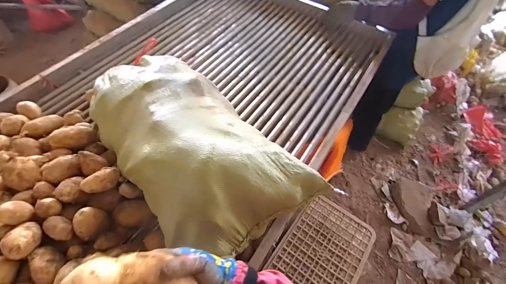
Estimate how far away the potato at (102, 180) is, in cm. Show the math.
Edge pixels: (81, 190), (118, 170)
Physical span ≈ 10.3 cm
Apparent span = √((118 - 81)² + (190 - 170)²) = 42 px
Focal length ≈ 250 px
Distance = focal length · physical span / apparent span = 250 · 10.3 / 42 = 61.3 cm
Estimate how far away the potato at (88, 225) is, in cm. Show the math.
Edge pixels: (72, 222), (109, 222)
Physical span ≈ 8.6 cm
Apparent span = 109 - 72 = 37 px
Distance = focal length · physical span / apparent span = 250 · 8.6 / 37 = 58.1 cm
